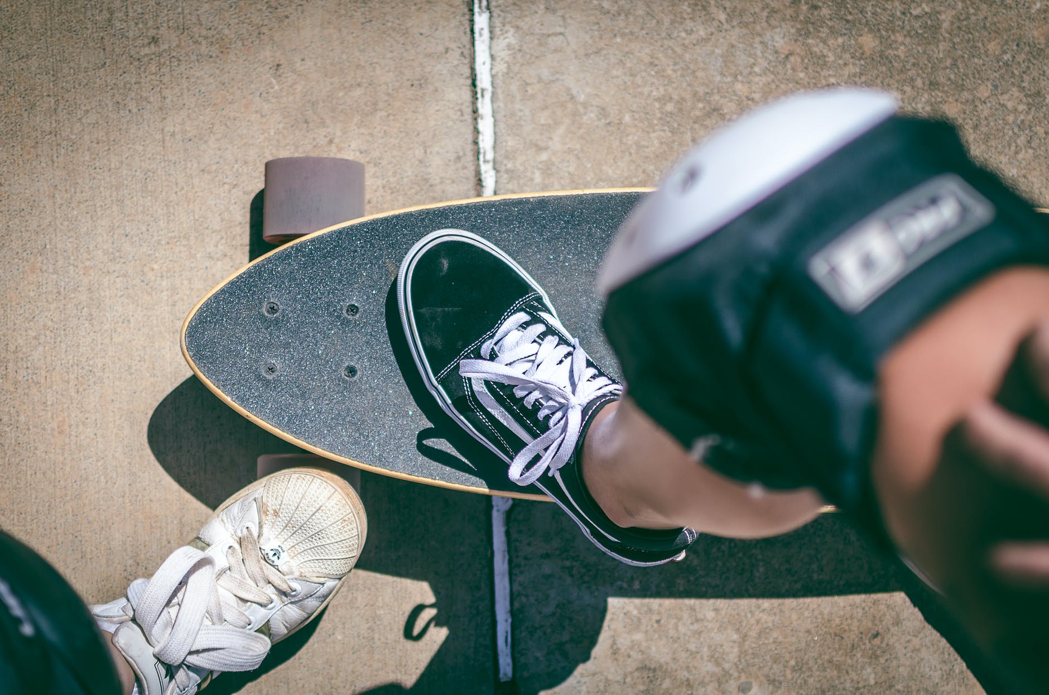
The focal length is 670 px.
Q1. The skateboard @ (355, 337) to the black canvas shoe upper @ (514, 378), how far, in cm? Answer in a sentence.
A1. A straight line from the skateboard @ (355, 337) to the black canvas shoe upper @ (514, 378) would be 12.0 cm long.

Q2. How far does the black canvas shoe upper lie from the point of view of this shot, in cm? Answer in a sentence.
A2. The z-distance from the camera to the black canvas shoe upper is 41.8 cm.

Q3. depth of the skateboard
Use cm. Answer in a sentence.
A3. In this image, the depth of the skateboard is roughly 45.9 cm.

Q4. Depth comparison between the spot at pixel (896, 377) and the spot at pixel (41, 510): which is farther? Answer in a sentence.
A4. Out of the spot at pixel (896, 377) and the spot at pixel (41, 510), the one further from the camera is the spot at pixel (41, 510).

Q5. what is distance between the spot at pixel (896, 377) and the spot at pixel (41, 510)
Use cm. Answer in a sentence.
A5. Measured point to point, the spot at pixel (896, 377) and the spot at pixel (41, 510) are 54.1 cm apart.

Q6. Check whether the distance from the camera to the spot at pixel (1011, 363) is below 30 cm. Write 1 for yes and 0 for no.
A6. 1

